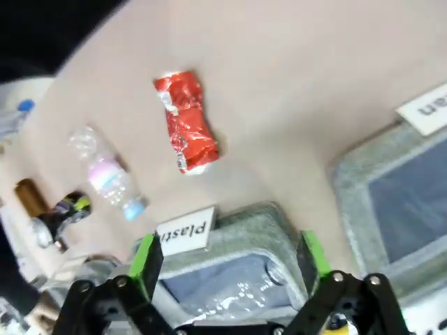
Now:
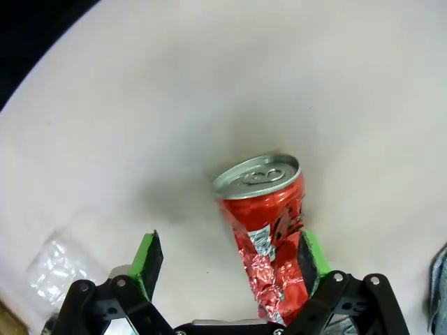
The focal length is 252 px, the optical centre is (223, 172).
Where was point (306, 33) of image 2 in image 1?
[207, 13]
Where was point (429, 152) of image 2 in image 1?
[294, 70]
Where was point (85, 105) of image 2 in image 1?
[114, 52]
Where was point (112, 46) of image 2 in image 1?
[127, 26]
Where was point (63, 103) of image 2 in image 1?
[104, 52]
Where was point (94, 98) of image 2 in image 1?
[118, 50]
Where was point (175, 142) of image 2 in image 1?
[149, 67]
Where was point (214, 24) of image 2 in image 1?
[168, 14]
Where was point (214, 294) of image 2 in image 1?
[164, 159]
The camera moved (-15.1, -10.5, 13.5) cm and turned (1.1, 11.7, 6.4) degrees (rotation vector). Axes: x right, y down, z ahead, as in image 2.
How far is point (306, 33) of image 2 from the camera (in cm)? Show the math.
In image 1: (207, 13)
Lens distortion: too large to triangulate
Depth ≈ 13.6 cm
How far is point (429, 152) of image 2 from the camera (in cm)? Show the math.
In image 1: (294, 70)
Lens distortion: too large to triangulate
Depth ≈ 15.4 cm
